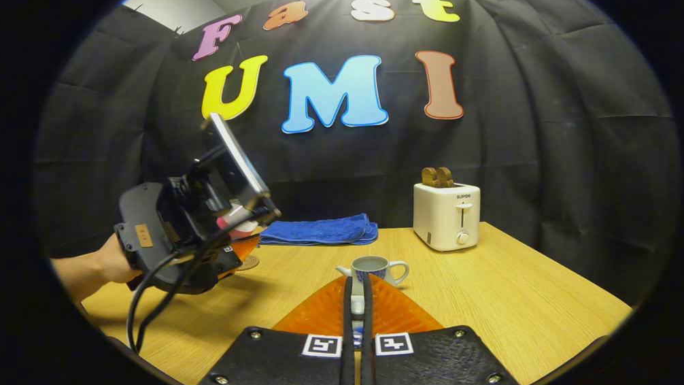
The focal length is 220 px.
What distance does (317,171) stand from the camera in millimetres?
708

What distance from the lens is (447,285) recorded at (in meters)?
0.311

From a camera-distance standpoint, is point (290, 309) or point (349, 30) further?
point (349, 30)

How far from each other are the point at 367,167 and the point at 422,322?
625 millimetres

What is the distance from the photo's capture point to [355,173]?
69.2 centimetres

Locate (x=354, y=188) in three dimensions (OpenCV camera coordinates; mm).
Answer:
(40, -16, 698)

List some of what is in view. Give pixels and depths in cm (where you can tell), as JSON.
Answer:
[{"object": "teapot lid", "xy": [357, 306]}, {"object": "folded blue cloth", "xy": [319, 229], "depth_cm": 63.0}, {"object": "wooden table", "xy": [517, 303], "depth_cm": 19.8}, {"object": "white toaster", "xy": [446, 215], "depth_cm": 43.3}, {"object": "round coaster", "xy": [249, 264], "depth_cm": 43.7}]

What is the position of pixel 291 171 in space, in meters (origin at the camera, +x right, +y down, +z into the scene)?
(-0.172, -0.078, 0.721)

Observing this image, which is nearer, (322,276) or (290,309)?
(290,309)

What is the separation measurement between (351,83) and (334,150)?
0.912ft

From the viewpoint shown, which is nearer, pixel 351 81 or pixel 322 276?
pixel 322 276

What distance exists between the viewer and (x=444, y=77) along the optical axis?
2.009 ft

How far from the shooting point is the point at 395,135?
661 millimetres

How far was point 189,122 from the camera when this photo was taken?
733 mm

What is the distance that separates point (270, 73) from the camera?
0.692 meters

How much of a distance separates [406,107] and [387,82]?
0.123 metres

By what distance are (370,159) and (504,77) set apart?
26.45 inches

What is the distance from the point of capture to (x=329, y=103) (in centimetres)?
67.7
